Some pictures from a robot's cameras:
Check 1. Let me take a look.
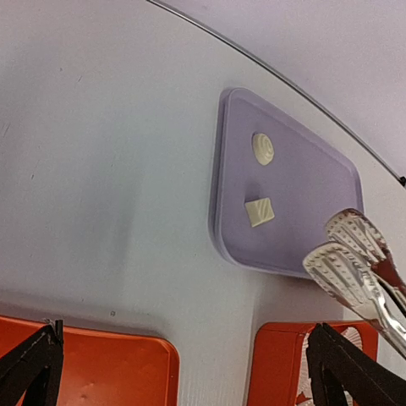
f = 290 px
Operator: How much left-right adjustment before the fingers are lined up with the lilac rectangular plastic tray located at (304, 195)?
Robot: right by 15.7 centimetres
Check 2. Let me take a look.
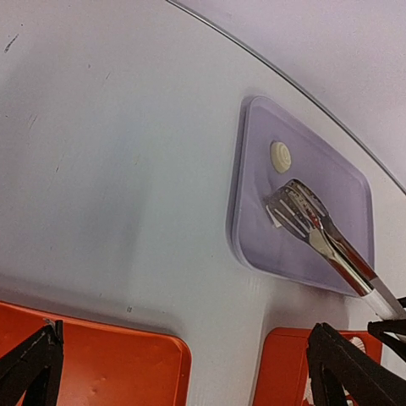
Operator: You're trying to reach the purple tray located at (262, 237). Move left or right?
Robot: right
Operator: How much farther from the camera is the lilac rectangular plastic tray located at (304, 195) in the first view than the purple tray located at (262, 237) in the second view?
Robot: 6.7 centimetres
